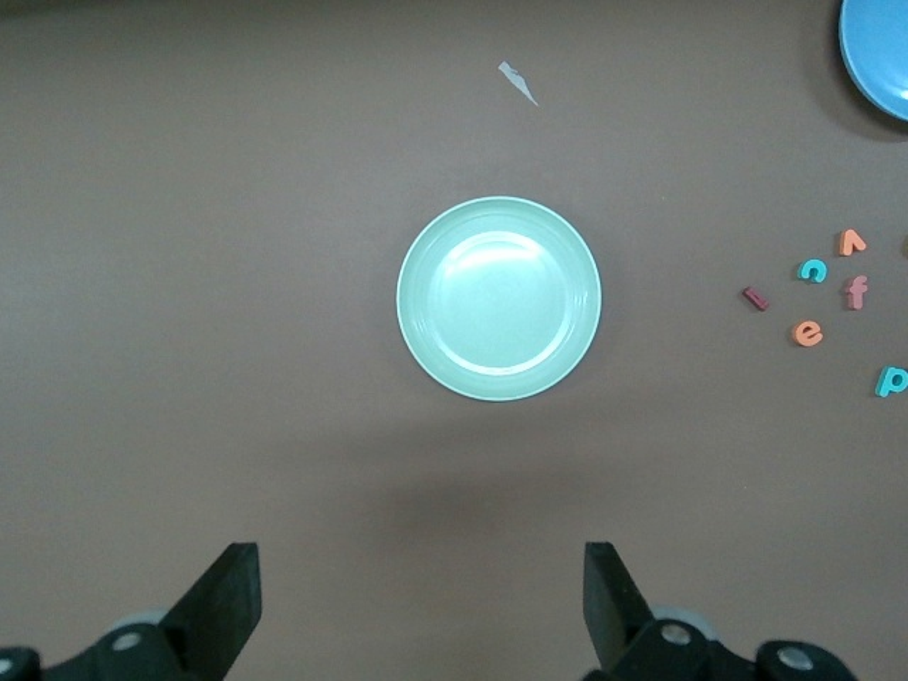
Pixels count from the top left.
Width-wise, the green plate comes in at 19.7 cm.
